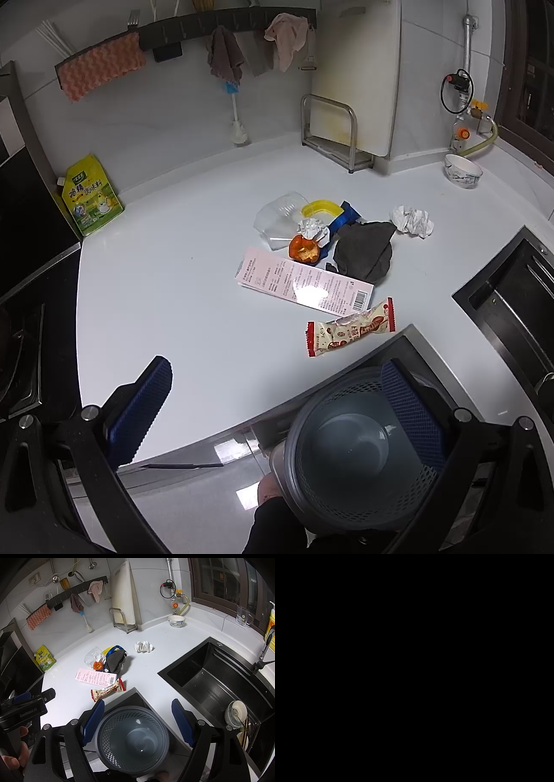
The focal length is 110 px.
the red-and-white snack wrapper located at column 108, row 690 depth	336 millimetres
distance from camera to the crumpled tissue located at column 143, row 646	461 millimetres
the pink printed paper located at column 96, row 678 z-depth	392 millimetres
